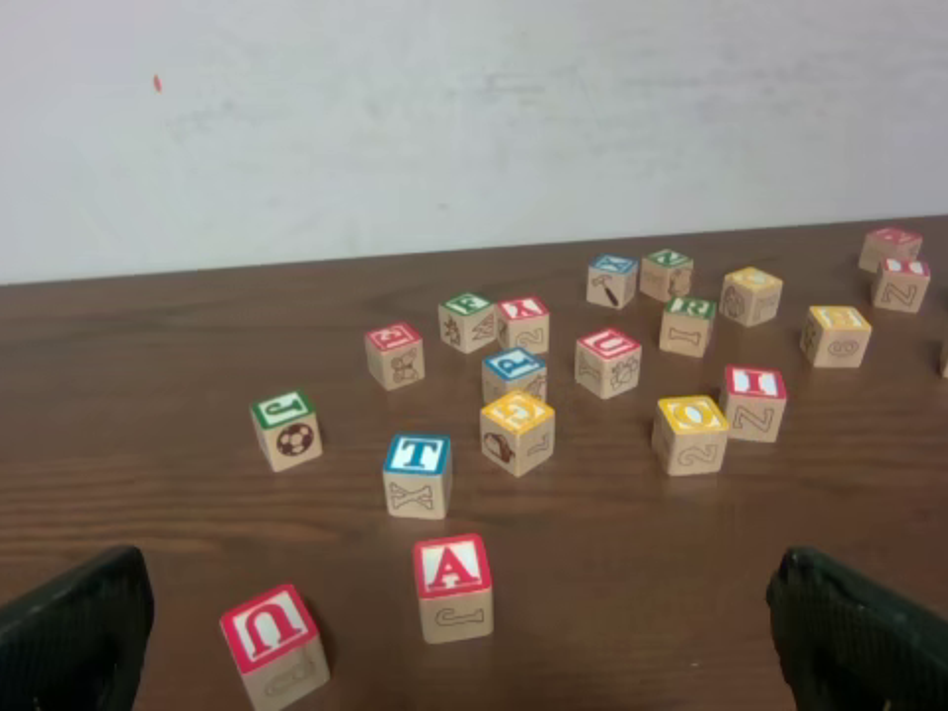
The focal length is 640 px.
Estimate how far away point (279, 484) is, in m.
0.352
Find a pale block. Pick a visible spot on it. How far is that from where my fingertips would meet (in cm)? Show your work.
Where the fingertips would meet: at (449, 583), depth ≈ 9.5 cm
Pale block: at (285, 421), depth ≈ 35.1 cm
Forward = object depth - fingertip depth = 35.1 - 9.5 = 25.6 cm
Right of the fingertips ≈ -9.2 cm
Down from the fingertips ≈ 0.2 cm
Total distance = sqrt(forward^2 + right^2 + down^2) = sqrt(25.6^2 + (-9.2)^2 + 0.2^2) = 27.2 cm
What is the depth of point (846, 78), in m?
0.558
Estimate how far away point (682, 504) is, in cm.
32.6
